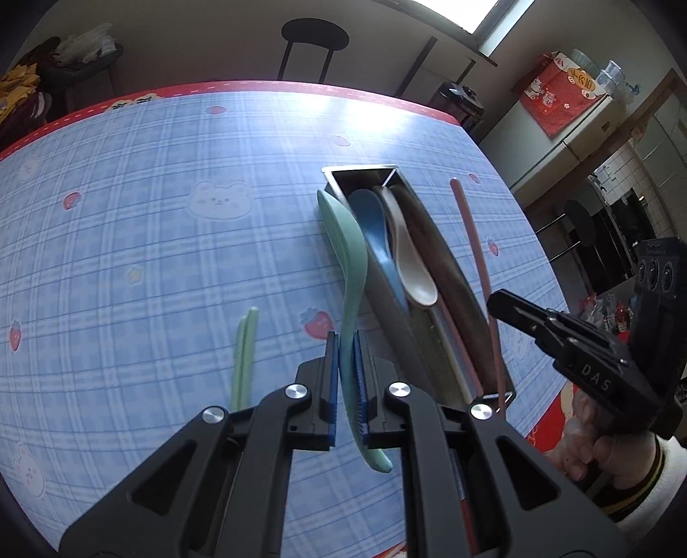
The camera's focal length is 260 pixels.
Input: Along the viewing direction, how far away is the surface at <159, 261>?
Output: 18.6 centimetres
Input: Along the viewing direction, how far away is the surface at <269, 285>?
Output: 21.6 centimetres
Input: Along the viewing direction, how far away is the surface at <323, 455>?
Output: 17.1 centimetres
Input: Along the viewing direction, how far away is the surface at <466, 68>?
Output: 108.7 centimetres
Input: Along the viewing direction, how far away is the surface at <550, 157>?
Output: 117.0 centimetres
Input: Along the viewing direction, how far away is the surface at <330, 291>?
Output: 23.4 centimetres
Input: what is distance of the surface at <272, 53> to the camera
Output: 77.2 centimetres
